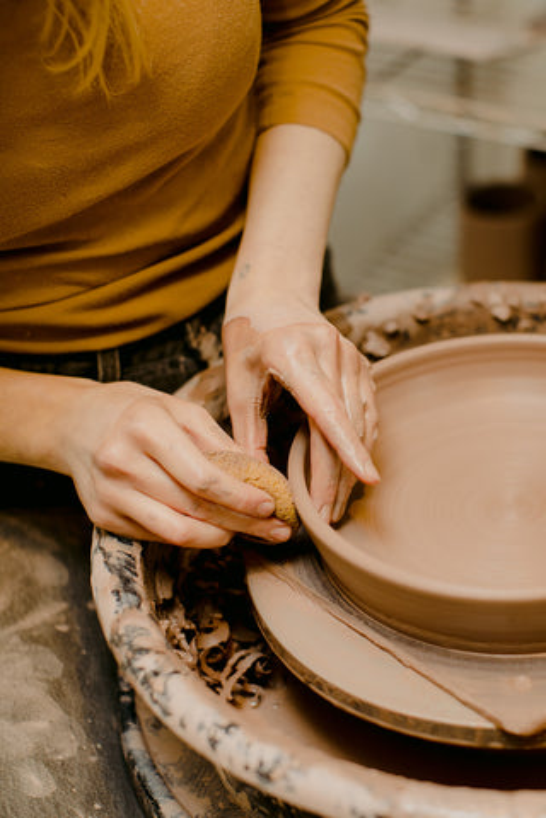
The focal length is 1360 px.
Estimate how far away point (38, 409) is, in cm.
91.9
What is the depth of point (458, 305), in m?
1.111
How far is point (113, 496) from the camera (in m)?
0.858
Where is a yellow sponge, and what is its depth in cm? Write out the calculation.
Position in the image: (260, 481)
Opposite edges: (209, 452), (297, 518)
Apparent size = sqrt((297 - 209)^2 + (518 - 452)^2) = 110 px
Real size: about 7.0 cm
Depth = focal length * real size / apparent size = 1360 * 7.0 / 110 = 86.5 cm
